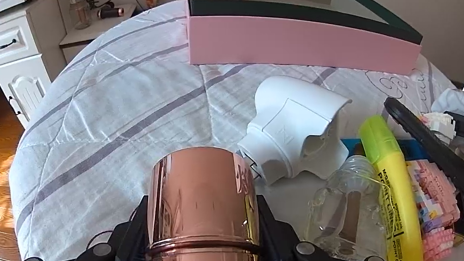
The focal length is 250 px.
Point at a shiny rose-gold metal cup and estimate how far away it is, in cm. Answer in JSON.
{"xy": [203, 242], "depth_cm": 7.5}
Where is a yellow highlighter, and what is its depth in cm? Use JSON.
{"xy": [381, 148], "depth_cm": 11.1}
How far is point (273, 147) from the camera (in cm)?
11.6
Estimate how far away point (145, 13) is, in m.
0.307
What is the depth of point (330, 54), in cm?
21.0
